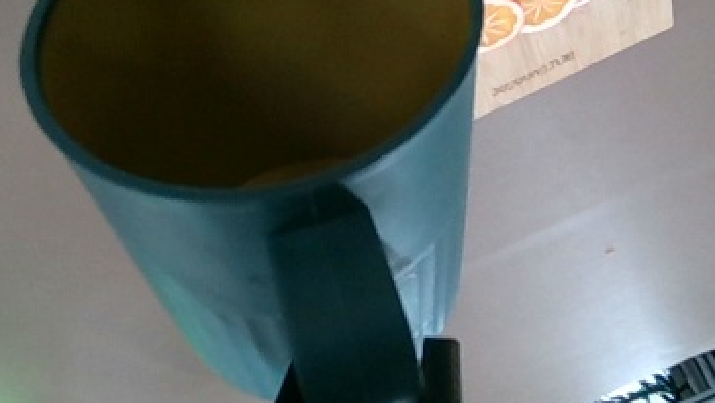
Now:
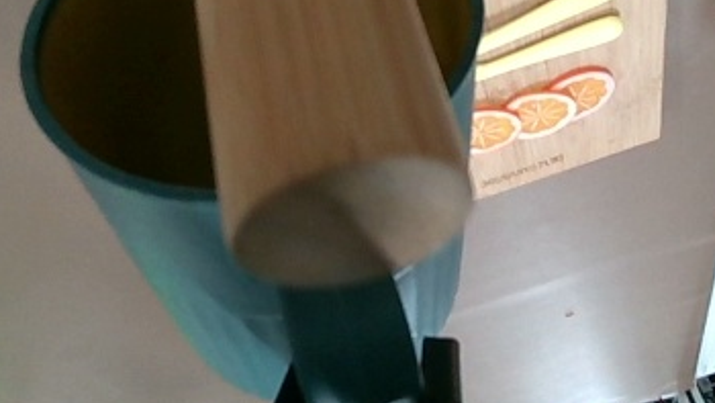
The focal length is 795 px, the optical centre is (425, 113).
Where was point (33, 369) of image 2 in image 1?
[64, 343]
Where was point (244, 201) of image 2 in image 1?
moved
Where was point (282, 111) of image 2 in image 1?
moved
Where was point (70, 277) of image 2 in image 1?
[84, 231]
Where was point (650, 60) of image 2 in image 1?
out of view
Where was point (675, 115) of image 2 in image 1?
out of view
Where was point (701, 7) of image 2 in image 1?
out of view
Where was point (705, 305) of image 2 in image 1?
out of view
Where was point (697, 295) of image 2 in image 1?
out of view
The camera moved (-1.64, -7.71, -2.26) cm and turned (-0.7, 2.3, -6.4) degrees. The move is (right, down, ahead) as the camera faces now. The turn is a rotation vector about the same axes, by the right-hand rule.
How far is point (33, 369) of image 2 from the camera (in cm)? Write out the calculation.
Same point in image 1: (64, 343)
Lens distortion: small
Without the rotation = (64, 343) rotated by (0.7, -2.3, 6.4) degrees = (3, 293)
Parallax in y = 293 - 369 = -76 px
Pixels from centre = 293 - 113 = 180 px
Depth = (focal length × move down - pixels from centre × move ahead) / parallax = (795 × (-7.71) - 180 × (-2.26)) / (-76) = (-6129.45 - (-406.8)) / (-76) = -5722.65 / (-76) = 75.3 cm
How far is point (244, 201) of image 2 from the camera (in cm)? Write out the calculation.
Same point in image 1: it moved, so can't triangulate
Estimated depth ≈ 7.0 cm
